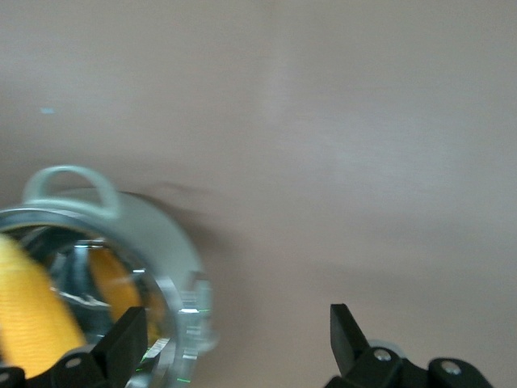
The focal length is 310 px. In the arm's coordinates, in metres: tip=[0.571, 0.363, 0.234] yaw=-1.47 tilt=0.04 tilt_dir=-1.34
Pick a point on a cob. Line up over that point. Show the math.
Cob: at (28, 319)
Going straight down, the gripper lands at: (243, 222)
Offset right in the image ≈ -0.171 m
Offset up in the image ≈ -0.046 m
Image right, in the arm's axes = (cos(yaw), sin(yaw)) = (cos(-1.47), sin(-1.47)) = (0.101, -0.995)
Image up, in the arm's axes = (-sin(yaw), cos(yaw)) = (0.995, 0.101)
Move = offset right × image right + offset up × image up = -0.171 × (0.101, -0.995) + (-0.046) × (0.995, 0.101) = (-0.063, 0.165) m
Goal = tip + move = (0.571, 0.363) + (-0.063, 0.165) = (0.508, 0.528) m
Length of the move = √((-0.063)² + 0.165²) = 0.177 m
Lined up already (within 0.02 m)? 0.177 ≥ 0.02, so no
